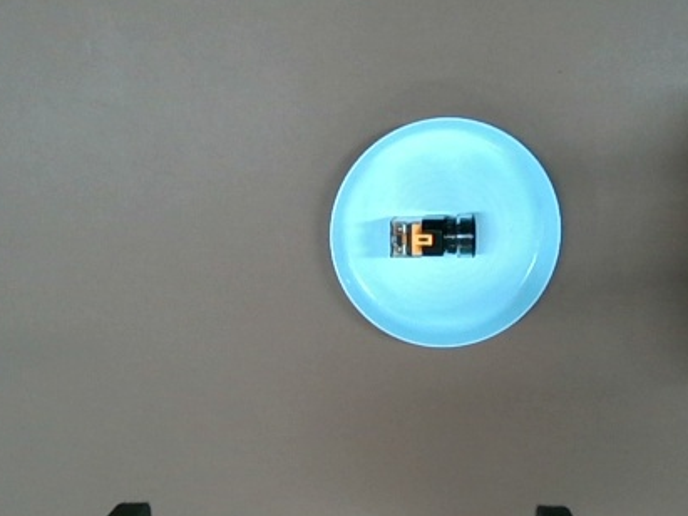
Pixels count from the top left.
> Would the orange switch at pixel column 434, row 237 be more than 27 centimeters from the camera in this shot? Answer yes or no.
yes
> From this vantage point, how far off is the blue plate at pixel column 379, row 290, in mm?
Approximately 546 millimeters.
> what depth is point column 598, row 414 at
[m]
Looks like 0.561 meters.
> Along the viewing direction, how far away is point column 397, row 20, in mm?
Maybe 513 millimeters.
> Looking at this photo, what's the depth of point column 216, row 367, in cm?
Close to 57.1 centimeters.
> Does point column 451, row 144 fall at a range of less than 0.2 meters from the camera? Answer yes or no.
no
